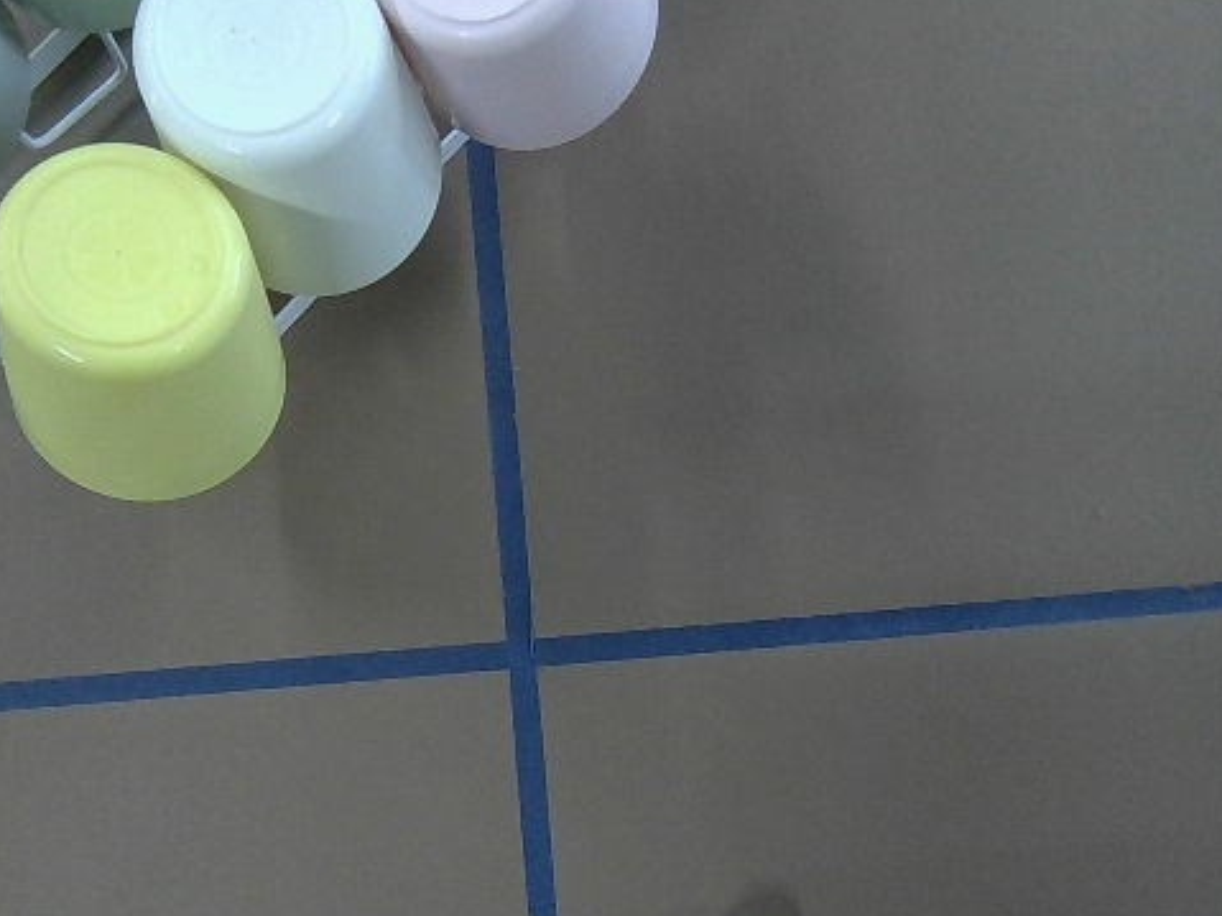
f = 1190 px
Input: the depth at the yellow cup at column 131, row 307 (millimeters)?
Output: About 265 mm from the camera.
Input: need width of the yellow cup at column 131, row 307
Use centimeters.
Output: I'd estimate 6.1 cm.
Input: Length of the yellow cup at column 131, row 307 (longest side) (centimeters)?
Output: Estimated 9.4 cm.
